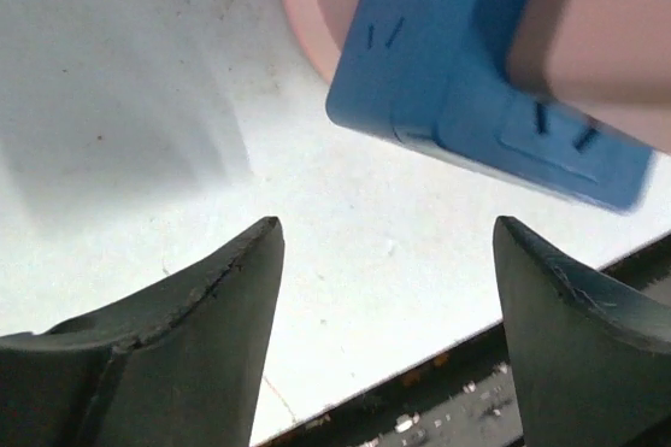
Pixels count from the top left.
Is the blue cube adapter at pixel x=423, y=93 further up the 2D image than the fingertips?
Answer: yes
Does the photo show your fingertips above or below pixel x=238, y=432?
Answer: above
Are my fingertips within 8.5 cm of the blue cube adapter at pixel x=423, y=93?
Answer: yes
